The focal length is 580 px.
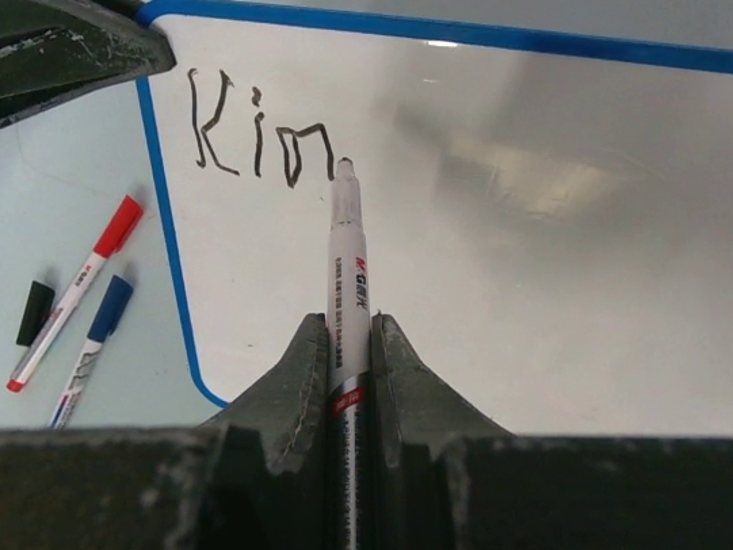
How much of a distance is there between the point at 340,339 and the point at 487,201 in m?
0.104

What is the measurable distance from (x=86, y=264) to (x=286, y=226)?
195mm

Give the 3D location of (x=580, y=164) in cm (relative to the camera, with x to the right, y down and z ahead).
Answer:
(6.9, -3.6, 19.0)

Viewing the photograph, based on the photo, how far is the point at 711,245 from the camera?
0.192 metres

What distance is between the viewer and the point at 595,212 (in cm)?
19.8

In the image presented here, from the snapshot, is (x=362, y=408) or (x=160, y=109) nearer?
(x=362, y=408)

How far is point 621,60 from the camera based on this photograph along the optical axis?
16.8cm

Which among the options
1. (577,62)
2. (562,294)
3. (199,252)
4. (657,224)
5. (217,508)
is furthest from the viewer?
(199,252)

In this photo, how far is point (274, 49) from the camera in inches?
7.78

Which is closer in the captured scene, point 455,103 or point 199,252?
point 455,103

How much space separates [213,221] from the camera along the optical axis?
0.250 metres

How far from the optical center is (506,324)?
0.235m

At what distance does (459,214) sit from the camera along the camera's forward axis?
214 mm

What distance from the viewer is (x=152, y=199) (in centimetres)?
38.1

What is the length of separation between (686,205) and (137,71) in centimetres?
19.6

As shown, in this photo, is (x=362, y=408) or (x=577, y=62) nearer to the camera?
(x=362, y=408)

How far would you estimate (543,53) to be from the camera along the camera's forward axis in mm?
173

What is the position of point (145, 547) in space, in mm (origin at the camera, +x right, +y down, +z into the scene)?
(-12, 15, 31)

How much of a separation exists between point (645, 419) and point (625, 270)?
7.3 centimetres

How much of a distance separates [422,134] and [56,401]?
0.967ft

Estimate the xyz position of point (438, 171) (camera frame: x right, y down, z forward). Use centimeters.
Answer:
(2.5, -3.7, 20.6)

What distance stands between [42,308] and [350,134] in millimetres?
270

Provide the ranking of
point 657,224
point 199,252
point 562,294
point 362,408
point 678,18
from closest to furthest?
point 362,408 < point 657,224 < point 562,294 < point 199,252 < point 678,18
